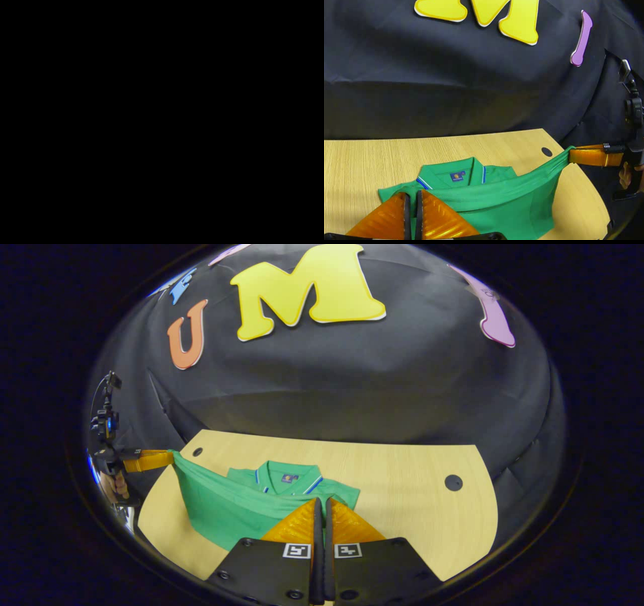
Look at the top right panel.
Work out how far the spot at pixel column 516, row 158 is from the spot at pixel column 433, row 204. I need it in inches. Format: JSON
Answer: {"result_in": 17.5}
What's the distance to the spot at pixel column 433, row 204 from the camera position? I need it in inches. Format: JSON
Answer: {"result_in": 4.5}
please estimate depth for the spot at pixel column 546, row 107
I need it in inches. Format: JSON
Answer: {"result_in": 27.1}
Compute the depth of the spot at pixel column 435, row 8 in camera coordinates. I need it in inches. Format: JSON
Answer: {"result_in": 10.3}
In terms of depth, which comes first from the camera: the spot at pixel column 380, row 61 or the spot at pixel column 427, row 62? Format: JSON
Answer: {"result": "spot at pixel column 380, row 61"}
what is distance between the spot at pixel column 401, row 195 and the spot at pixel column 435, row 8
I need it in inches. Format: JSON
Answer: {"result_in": 13.8}
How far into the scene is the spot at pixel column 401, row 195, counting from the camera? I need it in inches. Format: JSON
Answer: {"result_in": 4.6}
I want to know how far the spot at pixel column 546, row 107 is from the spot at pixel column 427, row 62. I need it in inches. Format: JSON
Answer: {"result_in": 21.0}
